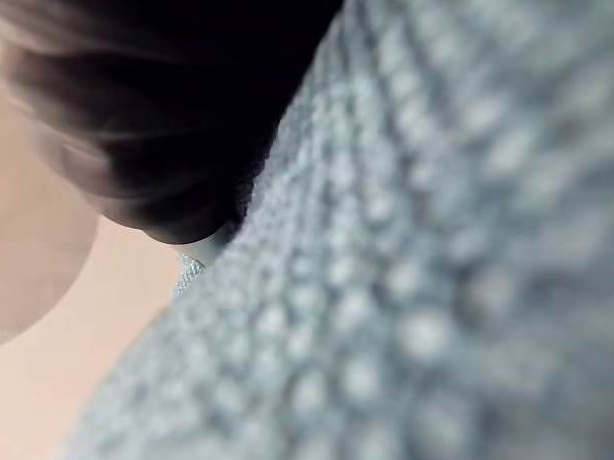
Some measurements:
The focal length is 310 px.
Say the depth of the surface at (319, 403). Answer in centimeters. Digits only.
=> 3.1
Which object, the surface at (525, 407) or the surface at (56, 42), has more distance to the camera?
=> surface at (56, 42)
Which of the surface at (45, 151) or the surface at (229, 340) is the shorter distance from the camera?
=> surface at (229, 340)
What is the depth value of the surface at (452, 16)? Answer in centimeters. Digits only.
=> 3.7
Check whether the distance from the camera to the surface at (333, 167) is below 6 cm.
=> Yes
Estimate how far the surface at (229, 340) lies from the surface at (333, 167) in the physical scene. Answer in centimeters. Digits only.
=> 2.8
